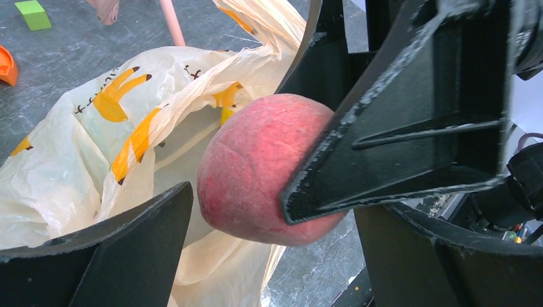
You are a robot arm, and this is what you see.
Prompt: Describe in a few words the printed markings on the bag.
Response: Yellow-orange shapes with dark tips

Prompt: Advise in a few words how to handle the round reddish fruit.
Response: Grip gently to avoid bruising

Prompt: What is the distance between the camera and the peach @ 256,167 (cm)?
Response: Approximately 10.4 cm

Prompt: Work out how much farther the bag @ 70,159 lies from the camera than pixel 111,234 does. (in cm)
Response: Approximately 12.6 cm

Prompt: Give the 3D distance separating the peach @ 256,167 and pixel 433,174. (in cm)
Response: Approximately 6.8 cm

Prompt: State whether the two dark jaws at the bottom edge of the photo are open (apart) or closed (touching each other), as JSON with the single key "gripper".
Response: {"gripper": "open"}

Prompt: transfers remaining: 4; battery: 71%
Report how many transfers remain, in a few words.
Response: 4 transfers

